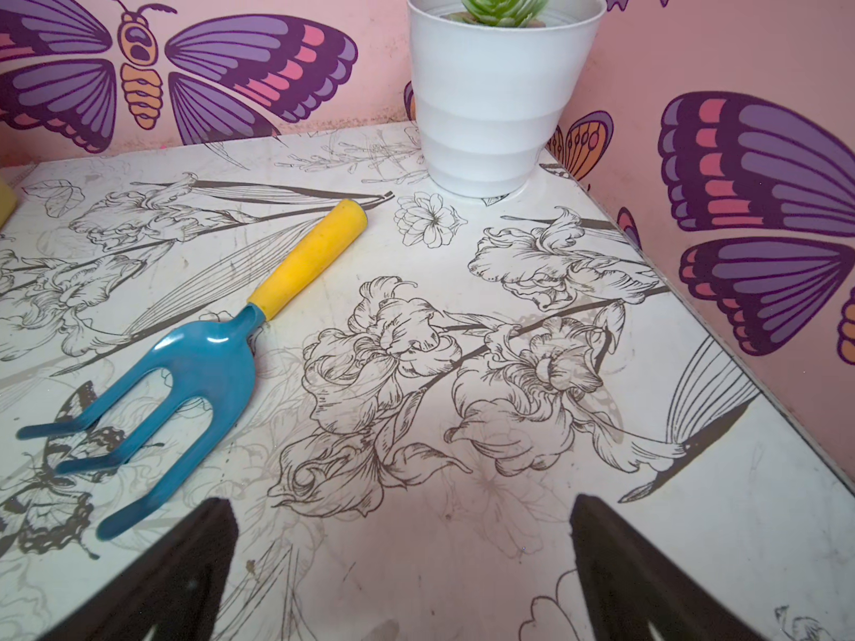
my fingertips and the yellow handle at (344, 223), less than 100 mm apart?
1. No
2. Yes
1
